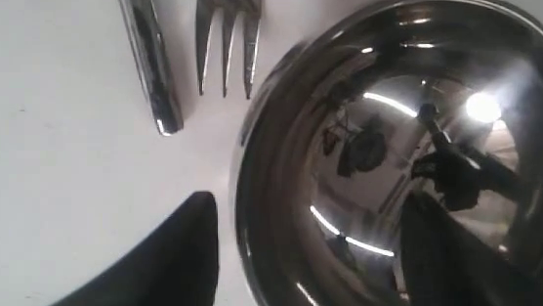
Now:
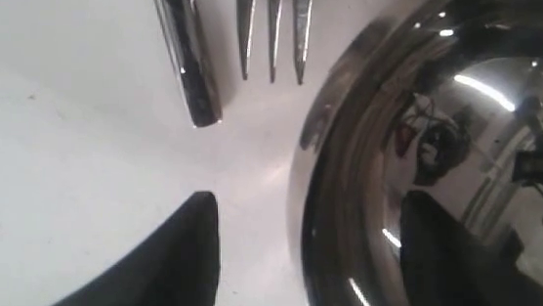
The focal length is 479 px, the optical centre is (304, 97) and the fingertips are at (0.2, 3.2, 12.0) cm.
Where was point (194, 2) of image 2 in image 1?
[161, 36]
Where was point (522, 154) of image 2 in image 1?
[426, 154]
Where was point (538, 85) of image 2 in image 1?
[432, 96]
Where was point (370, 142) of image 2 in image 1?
[301, 140]
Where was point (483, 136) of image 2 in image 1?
[395, 138]
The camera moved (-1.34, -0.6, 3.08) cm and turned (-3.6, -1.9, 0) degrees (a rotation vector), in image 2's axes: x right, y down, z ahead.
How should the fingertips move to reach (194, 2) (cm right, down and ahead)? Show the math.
In image 1: (161, 36)
Lens distortion: small
Corrected for the turn = (161, 36) rotated by (3.6, 1.9, 0) degrees = (177, 6)
Disparity in x = 177 − 194 = -17 px
Pixels from centre = 177 − 304 = -127 px
Depth = (focal length × move right − pixels from centre × move ahead) ÷ disparity = (479 × (-1.34) − (-127) × 3.08) ÷ (-17) = (-641.86 − (-391.16)) ÷ (-17) = -250.7 ÷ (-17) = 14.7 cm
Right of the camera = (x − centre x) × depth ÷ focal length = (194 − 304) × 14.7 ÷ 479 = -3.4 cm
Down from the camera = (y − centre y) × depth ÷ focal length = (2 − 97) × 14.7 ÷ 479 = -2.9 cm
Offset = (right, down, depth) − fingertips = (-3.4, -2.9, 14.7) − (0.2, 3.2, 12.0) = (-3.6, -6.1, 2.7) cm
Would closing now pinch that exact spot? no
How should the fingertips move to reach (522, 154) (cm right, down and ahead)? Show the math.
In image 1: (426, 154)
Lens distortion: small
Corrected for the turn = (426, 154) rotated by (3.6, 1.9, 0) degrees = (442, 124)
Disparity in x = 442 − 522 = -80 px
Pixels from centre = 442 − 304 = 138 px
Depth = (focal length × move right − pixels from centre × move ahead) ÷ disparity = (479 × (-1.34) − 138 × 3.08) ÷ (-80) = (-641.86 − 425.04) ÷ (-80) = -1066.9 ÷ (-80) = 13.3 cm
Right of the camera = (x − centre x) × depth ÷ focal length = (522 − 304) × 13.3 ÷ 479 = 6.1 cm
Down from the camera = (y − centre y) × depth ÷ focal length = (154 − 97) × 13.3 ÷ 479 = 1.6 cm
Offset = (right, down, depth) − fingertips = (6.1, 1.6, 13.3) − (0.2, 3.2, 12.0) = (5.9, -1.6, 1.3) cm
Would closing now pinch that exact spot? no
